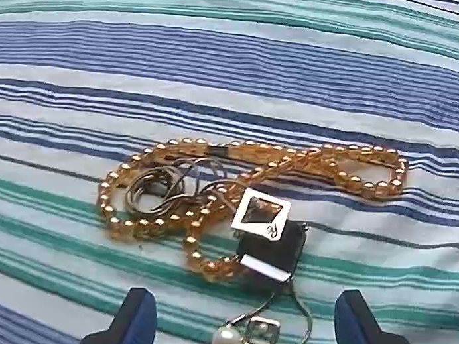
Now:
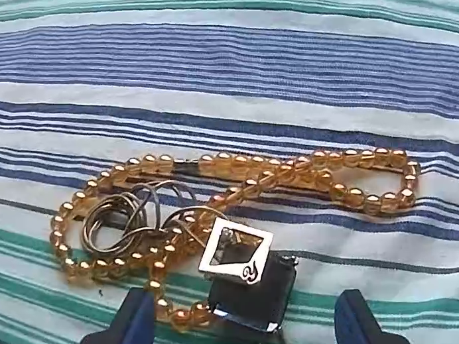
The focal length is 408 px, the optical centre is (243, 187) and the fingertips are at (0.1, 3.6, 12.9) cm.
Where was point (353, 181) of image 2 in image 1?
[354, 171]
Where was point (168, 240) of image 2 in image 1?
[203, 205]
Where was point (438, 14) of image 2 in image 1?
[434, 40]
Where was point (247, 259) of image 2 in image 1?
[270, 221]
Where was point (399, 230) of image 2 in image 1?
[389, 211]
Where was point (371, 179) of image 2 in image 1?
[368, 171]
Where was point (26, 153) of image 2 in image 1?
[73, 129]
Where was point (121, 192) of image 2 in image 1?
[162, 166]
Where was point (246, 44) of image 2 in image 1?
[269, 54]
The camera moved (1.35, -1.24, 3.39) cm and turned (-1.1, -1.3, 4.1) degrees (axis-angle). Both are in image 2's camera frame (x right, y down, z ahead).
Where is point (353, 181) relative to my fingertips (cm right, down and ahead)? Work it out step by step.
In image 1: (354, 171)
Lens distortion: small
Corrected for the turn = (354, 171) rotated by (1.1, 1.3, -4.1) degrees = (362, 155)
Shift in y = 155 - 181 = -26 px
Pixels from centre = 155 - 187 = -32 px
Depth = (focal length · move down - pixels from centre · move ahead) / shift = (408 · (-1.24) - (-32) · 3.39) / (-26) = (-505.92 - (-108.48)) / (-26) = -397.44 / (-26) = 15.3 cm
Right of the camera = (x - centre x) · depth / focal length = (353 - 243) · 15.3 / 408 = 4.1 cm
Down from the camera = (y - centre y) · depth / focal length = (181 - 187) · 15.3 / 408 = -0.2 cm
Offset = (right, down, depth) - fingertips = (4.1, -0.2, 15.3) - (0.1, 3.6, 12.9) = (4.0, -3.8, 2.4) cm
Between the fingers? no
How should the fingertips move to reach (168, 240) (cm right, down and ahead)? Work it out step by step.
In image 1: (203, 205)
Lens distortion: small
Corrected for the turn = (203, 205) rotated by (1.1, 1.3, -4.1) degrees = (213, 200)
Shift in x = 213 - 168 = 45 px
Pixels from centre = 213 - 243 = -30 px
Depth = (focal length · move right - pixels from centre · move ahead) / shift = (408 · 1.35 - (-30) · 3.39) / 45 = (550.8 - (-101.7)) / 45 = 652.5 / 45 = 14.5 cm
Right of the camera = (x - centre x) · depth / focal length = (168 - 243) · 14.5 / 408 = -2.7 cm
Down from the camera = (y - centre y) · depth / focal length = (240 - 187) · 14.5 / 408 = 1.9 cm
Offset = (right, down, depth) - fingertips = (-2.7, 1.9, 14.5) - (0.1, 3.6, 12.9) = (-2.8, -1.7, 1.6) cm
Between the fingers? no
